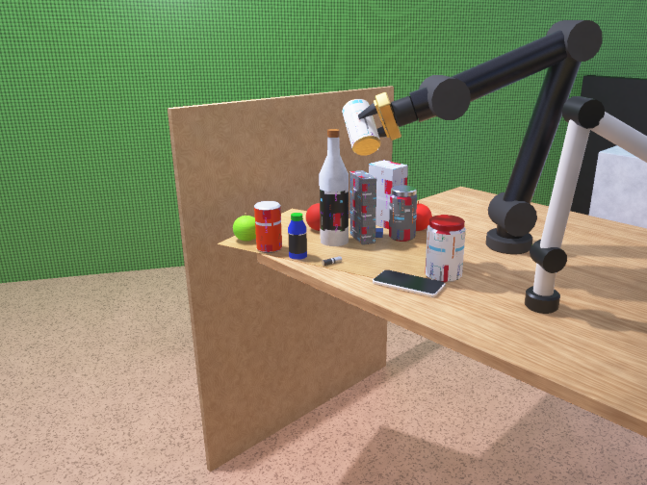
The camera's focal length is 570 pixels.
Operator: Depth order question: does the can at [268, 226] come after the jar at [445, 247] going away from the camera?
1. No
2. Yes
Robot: 2.
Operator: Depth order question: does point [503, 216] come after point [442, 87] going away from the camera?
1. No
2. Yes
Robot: 2.
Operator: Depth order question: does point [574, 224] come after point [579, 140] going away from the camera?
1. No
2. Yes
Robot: 2.
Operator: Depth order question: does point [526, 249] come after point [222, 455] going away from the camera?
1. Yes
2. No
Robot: 2.
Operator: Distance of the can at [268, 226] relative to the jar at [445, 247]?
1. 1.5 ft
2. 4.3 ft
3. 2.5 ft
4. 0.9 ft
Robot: 1.
